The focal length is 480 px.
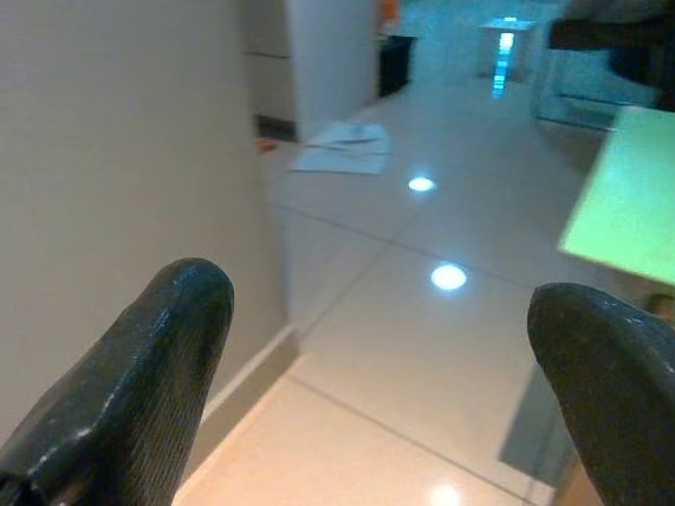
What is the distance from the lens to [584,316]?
83 mm

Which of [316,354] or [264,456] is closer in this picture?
[264,456]

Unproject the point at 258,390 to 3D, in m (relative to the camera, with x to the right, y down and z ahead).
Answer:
(-0.157, 0.277, 0.966)

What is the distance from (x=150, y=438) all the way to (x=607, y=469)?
0.069m

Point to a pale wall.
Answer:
(92, 180)

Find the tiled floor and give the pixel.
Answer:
[436,356]

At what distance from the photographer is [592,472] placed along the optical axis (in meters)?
0.079

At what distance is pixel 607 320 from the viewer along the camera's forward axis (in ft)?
0.256

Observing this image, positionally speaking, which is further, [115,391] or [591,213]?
[591,213]

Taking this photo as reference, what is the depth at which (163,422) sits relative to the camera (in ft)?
0.226

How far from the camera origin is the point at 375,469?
0.849 m

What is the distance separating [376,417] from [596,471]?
0.897m

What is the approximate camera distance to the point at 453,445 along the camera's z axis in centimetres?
87.6

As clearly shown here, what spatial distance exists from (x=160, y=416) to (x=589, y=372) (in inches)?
2.70

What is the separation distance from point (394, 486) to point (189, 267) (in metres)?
0.843

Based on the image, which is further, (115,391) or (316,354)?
(316,354)

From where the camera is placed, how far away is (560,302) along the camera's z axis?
91 mm

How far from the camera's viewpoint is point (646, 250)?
41.6 centimetres

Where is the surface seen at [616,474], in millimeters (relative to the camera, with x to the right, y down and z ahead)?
(43, 34, 72)
